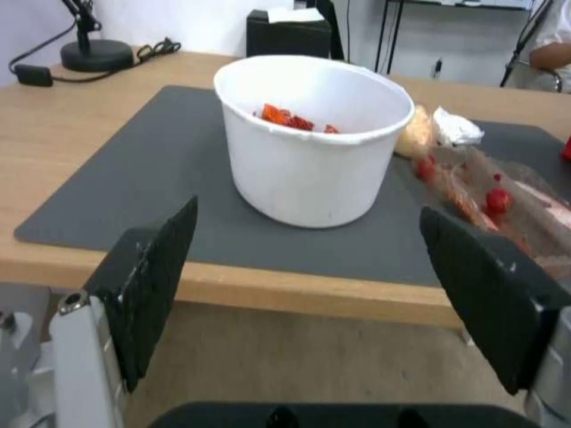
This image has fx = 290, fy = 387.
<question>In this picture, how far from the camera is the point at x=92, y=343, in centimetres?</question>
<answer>6.6 centimetres from the camera.</answer>
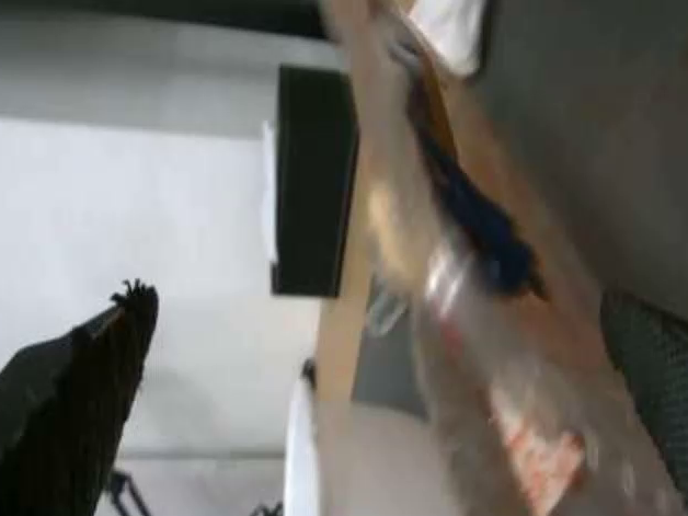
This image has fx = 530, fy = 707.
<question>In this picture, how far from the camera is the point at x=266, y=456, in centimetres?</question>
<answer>108.6 centimetres from the camera.</answer>
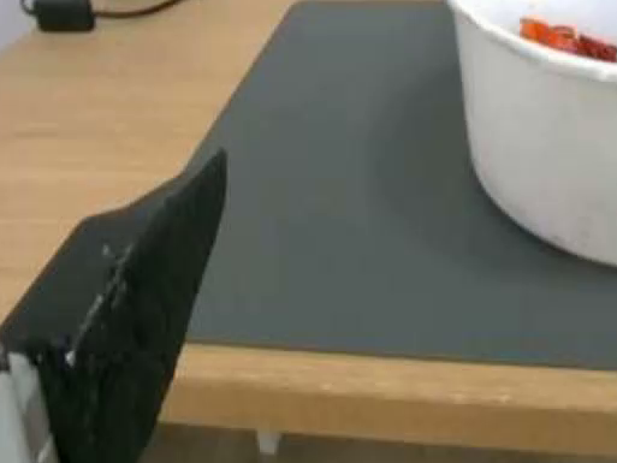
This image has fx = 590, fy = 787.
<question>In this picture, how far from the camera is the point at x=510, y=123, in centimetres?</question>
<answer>28.3 centimetres from the camera.</answer>
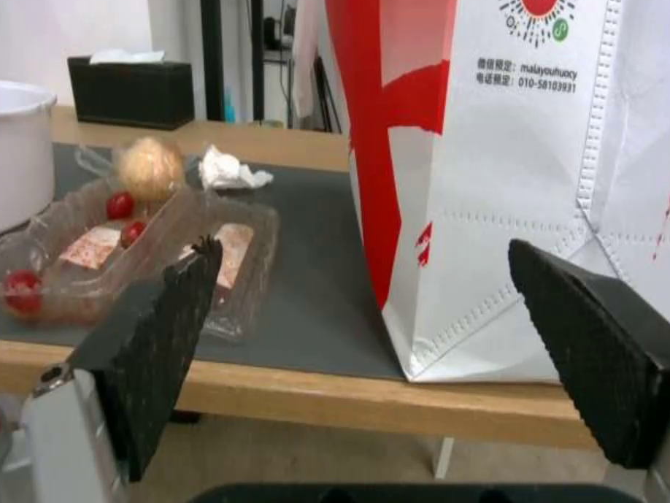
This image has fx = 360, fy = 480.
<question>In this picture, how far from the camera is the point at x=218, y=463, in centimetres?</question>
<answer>110.1 centimetres from the camera.</answer>
